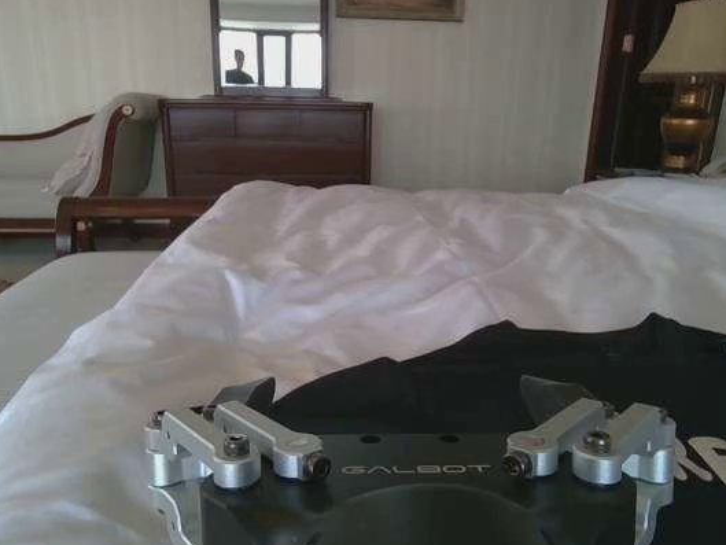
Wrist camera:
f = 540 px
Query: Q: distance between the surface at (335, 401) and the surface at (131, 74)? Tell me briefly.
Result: Straight-line distance, the surface at (335, 401) to the surface at (131, 74): 3.408 metres.
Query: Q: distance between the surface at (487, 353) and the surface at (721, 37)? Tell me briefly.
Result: Straight-line distance, the surface at (487, 353) to the surface at (721, 37): 2.363 metres.
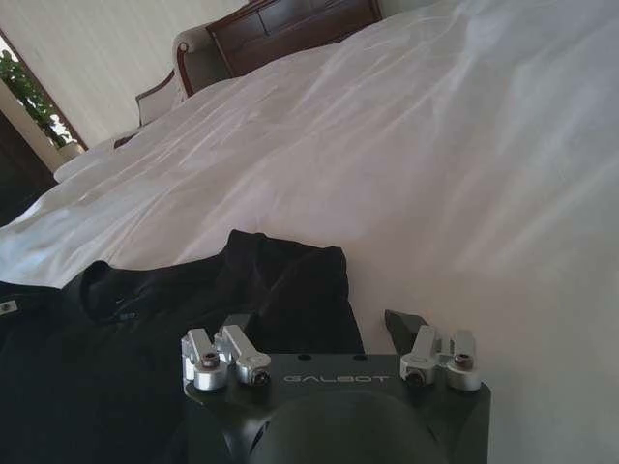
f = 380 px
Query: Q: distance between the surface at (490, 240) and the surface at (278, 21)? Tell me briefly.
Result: Straight-line distance, the surface at (490, 240) to the surface at (278, 21): 2.758 metres.
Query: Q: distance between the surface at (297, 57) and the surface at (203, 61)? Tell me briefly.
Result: Straight-line distance, the surface at (297, 57) to the surface at (203, 61): 1.944 metres.
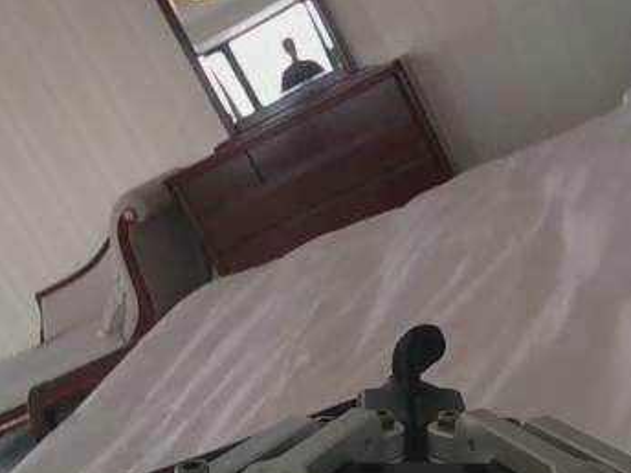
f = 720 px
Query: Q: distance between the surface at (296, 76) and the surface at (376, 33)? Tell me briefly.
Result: Straight-line distance, the surface at (296, 76) to the surface at (376, 33): 0.431 metres.
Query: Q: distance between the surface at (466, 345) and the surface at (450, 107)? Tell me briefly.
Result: Straight-line distance, the surface at (466, 345) to the surface at (450, 107): 2.820 metres.
